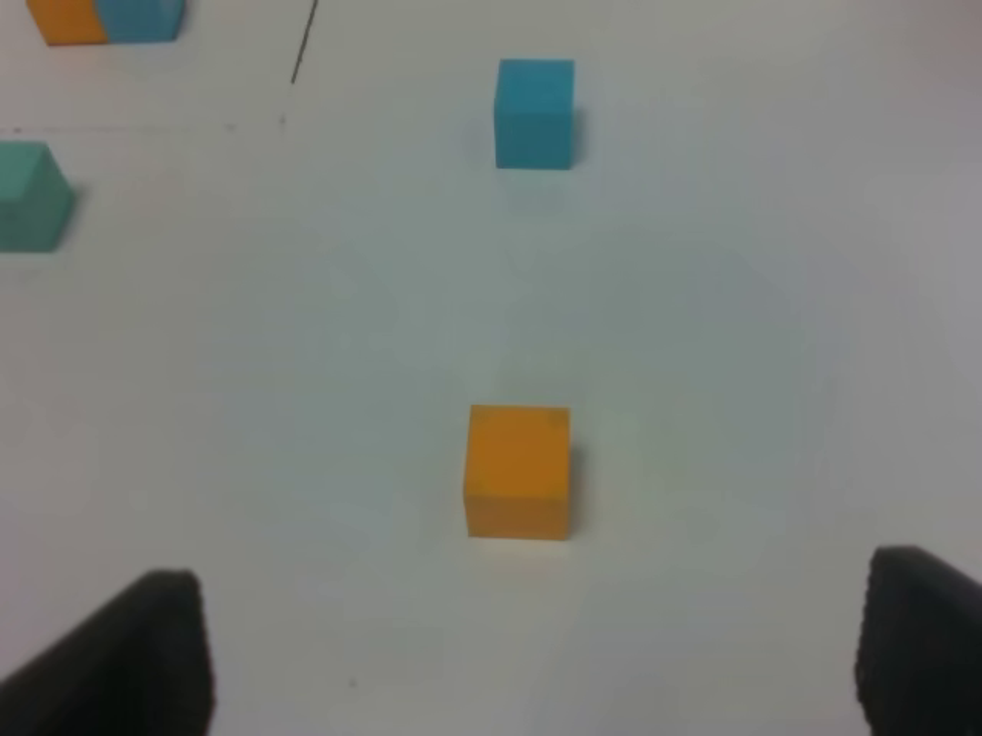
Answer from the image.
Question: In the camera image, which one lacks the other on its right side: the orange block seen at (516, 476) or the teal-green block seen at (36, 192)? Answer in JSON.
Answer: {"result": "the orange block"}

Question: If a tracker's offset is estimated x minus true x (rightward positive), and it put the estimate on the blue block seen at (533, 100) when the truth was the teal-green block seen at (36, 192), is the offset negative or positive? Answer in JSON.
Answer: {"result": "positive"}

